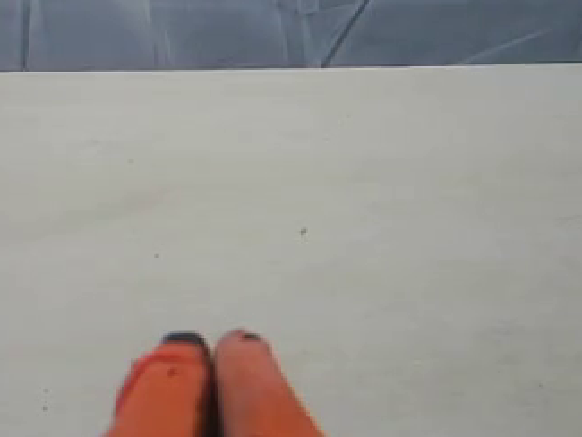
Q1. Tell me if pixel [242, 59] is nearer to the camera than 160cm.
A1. yes

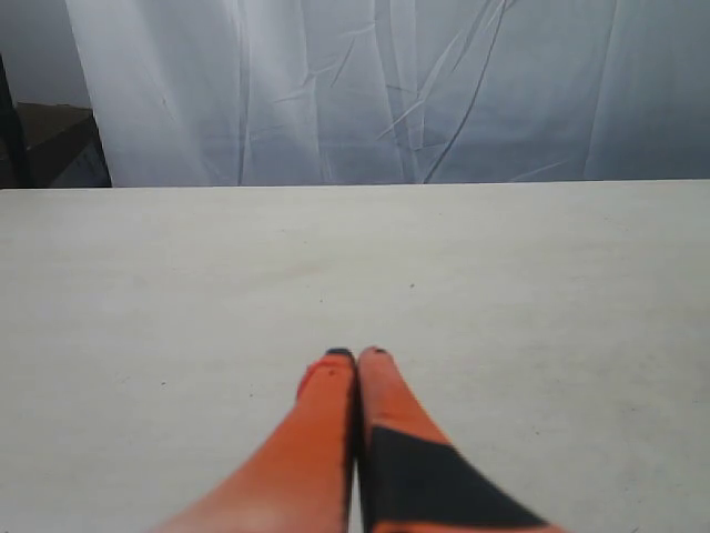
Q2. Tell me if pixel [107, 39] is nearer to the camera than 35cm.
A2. no

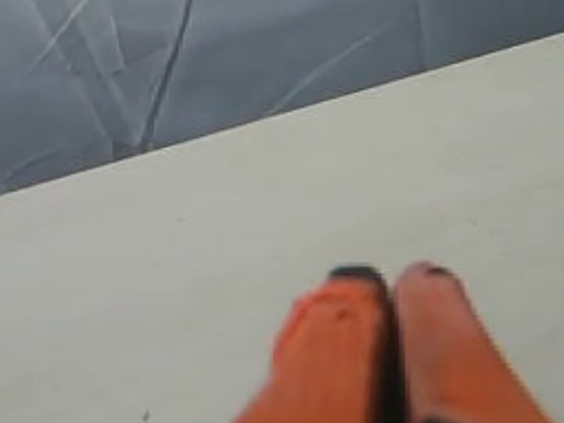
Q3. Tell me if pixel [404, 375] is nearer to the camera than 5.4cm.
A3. no

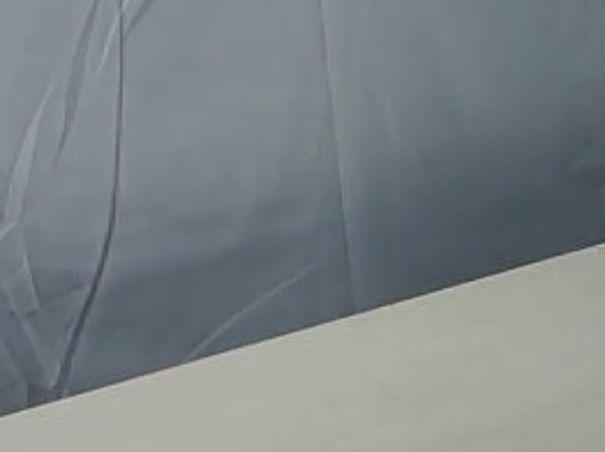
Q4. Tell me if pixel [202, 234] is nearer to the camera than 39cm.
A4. no

